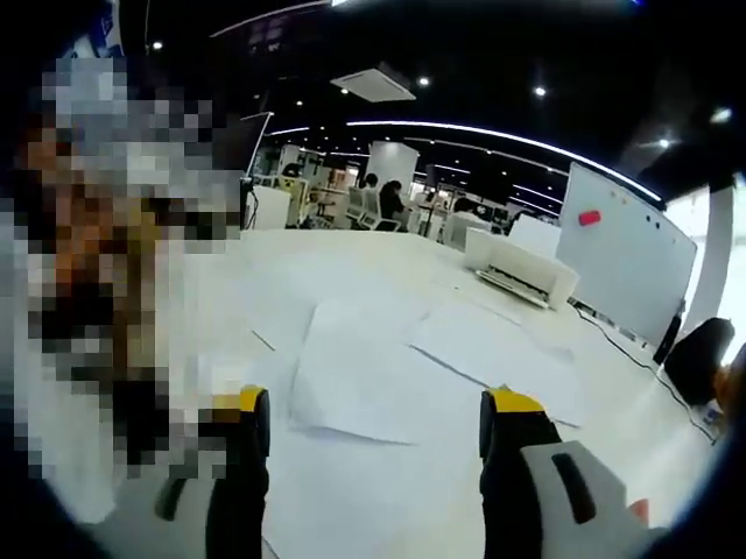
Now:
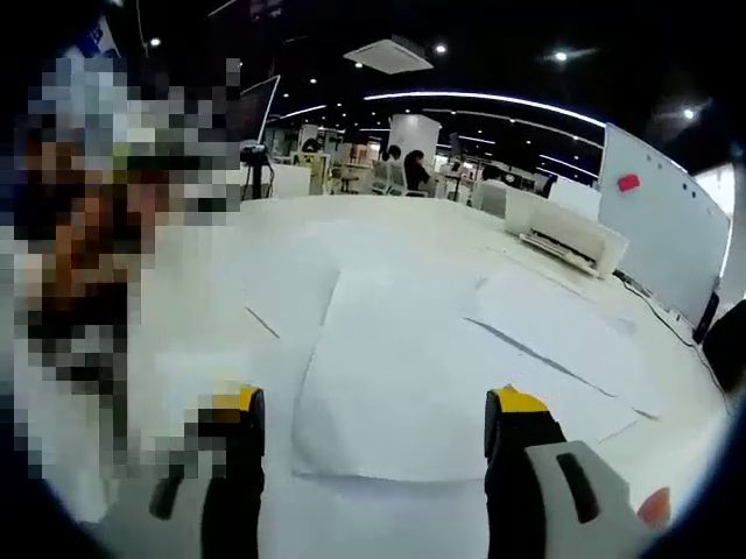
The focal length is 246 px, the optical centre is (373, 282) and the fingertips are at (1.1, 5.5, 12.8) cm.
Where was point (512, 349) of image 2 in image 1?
[446, 372]
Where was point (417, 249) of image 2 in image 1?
[381, 287]
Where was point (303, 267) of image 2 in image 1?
[291, 300]
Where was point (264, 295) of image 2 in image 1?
[254, 317]
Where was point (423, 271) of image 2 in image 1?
[383, 307]
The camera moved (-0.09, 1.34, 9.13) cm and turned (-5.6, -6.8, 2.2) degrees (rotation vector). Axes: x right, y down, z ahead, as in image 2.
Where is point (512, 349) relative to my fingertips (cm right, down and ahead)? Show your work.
Same point in image 1: (446, 372)
Lens distortion: too large to triangulate
Depth by eye ≈ 18.2 cm
Right of the camera ≈ 12.0 cm
Down from the camera ≈ 5.8 cm
From the fingertips = (right, down, depth) - fingertips = (12.0, 5.8, 18.2) - (1.1, 5.5, 12.8) = (10.9, 0.3, 5.4) cm
Between the fingers? no
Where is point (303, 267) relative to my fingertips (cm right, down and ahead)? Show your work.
Same point in image 1: (291, 300)
Lens distortion: too large to triangulate
Depth by eye ≈ 26.2 cm
Right of the camera ≈ -7.7 cm
Down from the camera ≈ -1.7 cm
From the fingertips = (right, down, depth) - fingertips = (-7.7, -1.7, 26.2) - (1.1, 5.5, 12.8) = (-8.8, -7.2, 13.4) cm
Between the fingers? no
